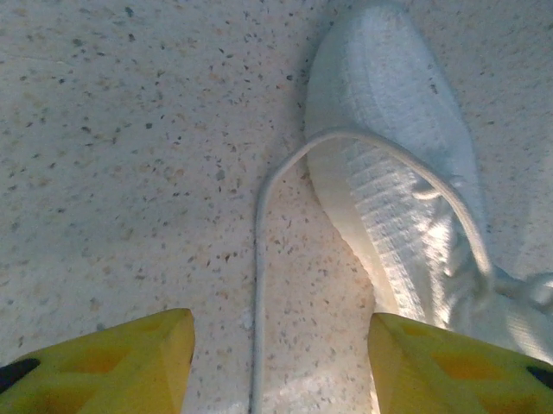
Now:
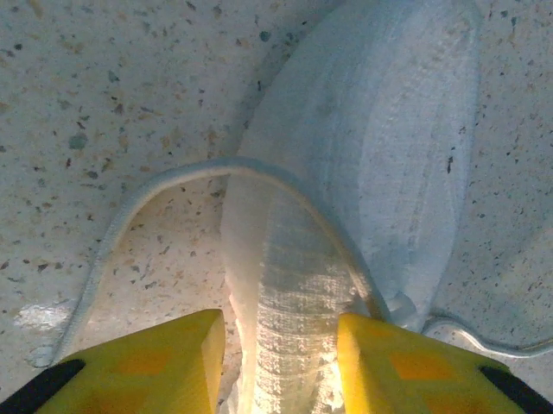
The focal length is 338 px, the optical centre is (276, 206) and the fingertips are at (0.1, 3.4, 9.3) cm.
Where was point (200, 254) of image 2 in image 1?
[310, 219]
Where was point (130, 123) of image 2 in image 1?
[242, 154]
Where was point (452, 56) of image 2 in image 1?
[396, 31]
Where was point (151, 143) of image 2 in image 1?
[257, 160]
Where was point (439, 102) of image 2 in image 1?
[405, 58]
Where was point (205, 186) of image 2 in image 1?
[295, 175]
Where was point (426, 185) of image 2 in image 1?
[428, 107]
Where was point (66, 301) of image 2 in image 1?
[247, 277]
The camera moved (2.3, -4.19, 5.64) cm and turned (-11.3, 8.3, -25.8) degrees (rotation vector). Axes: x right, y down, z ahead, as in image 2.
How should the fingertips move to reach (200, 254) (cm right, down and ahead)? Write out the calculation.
Same point in image 1: (310, 219)
Lens distortion: small
With the camera's turn undone = (310, 219) rotated by (11.3, -8.3, 25.8) degrees = (268, 157)
Parallax in y = 157 - 254 = -97 px
Pixels from centre = 157 - 206 = -49 px
Depth = (focal length * move down - pixels from centre * move ahead) / parallax = (338 * (-4.19) - (-49) * 5.64) / (-97) = (-1416.22 - (-276.36)) / (-97) = -1139.86 / (-97) = 11.8 cm
Right of the camera = (x - centre x) * depth / focal length = (200 - 276) * 11.8 / 338 = -2.7 cm
Down from the camera = (y - centre y) * depth / focal length = (254 - 206) * 11.8 / 338 = 1.7 cm
From the fingertips = (right, down, depth) - fingertips = (-2.7, 1.7, 11.8) - (0.1, 3.4, 9.3) = (-2.8, -1.7, 2.5) cm
Would the fingertips close on that exact spot? no
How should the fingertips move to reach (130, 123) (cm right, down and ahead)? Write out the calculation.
Same point in image 1: (242, 154)
Lens distortion: small
With the camera's turn undone = (242, 154) rotated by (11.3, -8.3, 25.8) degrees = (234, 61)
Parallax in x = 234 - 130 = 104 px
Pixels from centre = 234 - 276 = -42 px
Depth = (focal length * move right - pixels from centre * move ahead) / parallax = (338 * 2.3 - (-42) * 5.64) / 104 = (777.4 - (-236.88)) / 104 = 1014.28 / 104 = 9.8 cm
Right of the camera = (x - centre x) * depth / focal length = (130 - 276) * 9.8 / 338 = -4.2 cm
Down from the camera = (y - centre y) * depth / focal length = (123 - 206) * 9.8 / 338 = -2.4 cm
From the fingertips = (right, down, depth) - fingertips = (-4.2, -2.4, 9.8) - (0.1, 3.4, 9.3) = (-4.3, -5.8, 0.5) cm
Would the fingertips close on that exact spot? no
